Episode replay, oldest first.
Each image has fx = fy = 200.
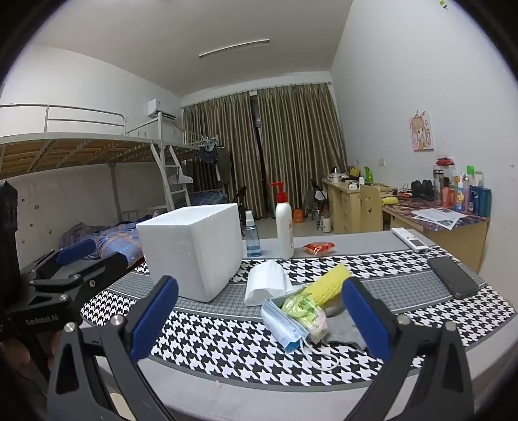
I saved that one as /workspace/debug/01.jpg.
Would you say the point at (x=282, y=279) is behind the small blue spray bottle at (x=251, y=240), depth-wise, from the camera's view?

No.

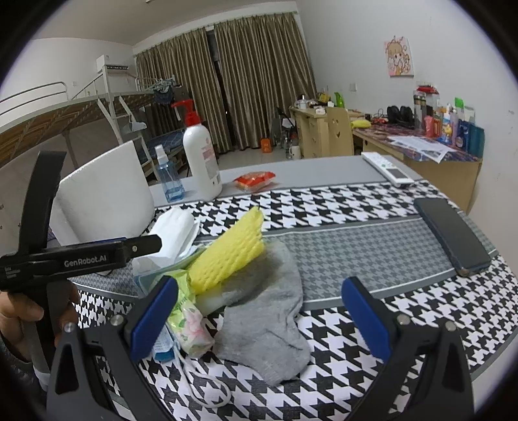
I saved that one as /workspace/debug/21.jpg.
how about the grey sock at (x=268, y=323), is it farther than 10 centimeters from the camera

Yes.

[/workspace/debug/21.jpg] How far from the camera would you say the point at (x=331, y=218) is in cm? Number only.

26.9

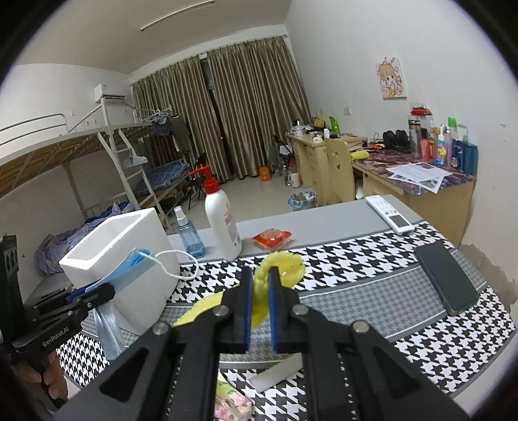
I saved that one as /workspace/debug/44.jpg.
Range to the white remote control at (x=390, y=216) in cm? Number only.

38.7

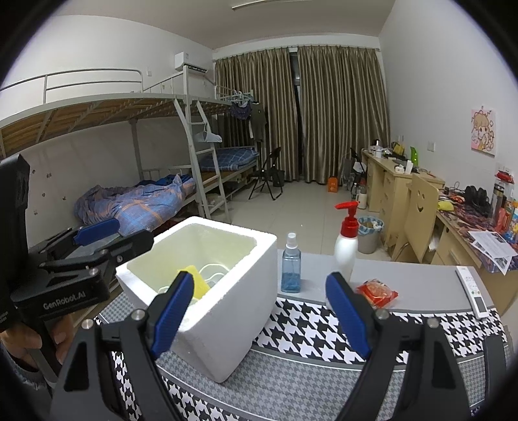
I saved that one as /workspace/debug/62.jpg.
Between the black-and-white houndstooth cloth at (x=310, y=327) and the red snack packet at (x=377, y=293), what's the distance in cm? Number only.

14.5

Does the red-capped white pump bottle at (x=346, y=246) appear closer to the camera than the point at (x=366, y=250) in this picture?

Yes.

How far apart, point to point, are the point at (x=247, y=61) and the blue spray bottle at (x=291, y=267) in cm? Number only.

418.2

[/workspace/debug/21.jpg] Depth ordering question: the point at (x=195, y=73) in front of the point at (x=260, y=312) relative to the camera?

No.

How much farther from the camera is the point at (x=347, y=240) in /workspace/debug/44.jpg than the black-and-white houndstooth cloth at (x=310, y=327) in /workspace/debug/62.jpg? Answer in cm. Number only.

8.5

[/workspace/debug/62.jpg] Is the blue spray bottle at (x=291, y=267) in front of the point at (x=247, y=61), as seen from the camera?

Yes.

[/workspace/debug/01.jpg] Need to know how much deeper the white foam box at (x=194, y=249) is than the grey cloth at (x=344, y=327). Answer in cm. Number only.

8.6

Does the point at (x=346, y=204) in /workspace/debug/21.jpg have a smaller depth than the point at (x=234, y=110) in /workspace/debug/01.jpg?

Yes.

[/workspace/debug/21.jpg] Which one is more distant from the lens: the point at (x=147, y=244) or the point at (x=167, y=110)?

point at (x=167, y=110)

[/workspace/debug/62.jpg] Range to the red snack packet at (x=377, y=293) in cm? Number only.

31.3

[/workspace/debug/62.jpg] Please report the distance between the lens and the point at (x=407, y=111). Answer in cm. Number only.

182.8

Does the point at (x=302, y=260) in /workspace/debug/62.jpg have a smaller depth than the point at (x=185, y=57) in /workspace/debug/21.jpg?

Yes.

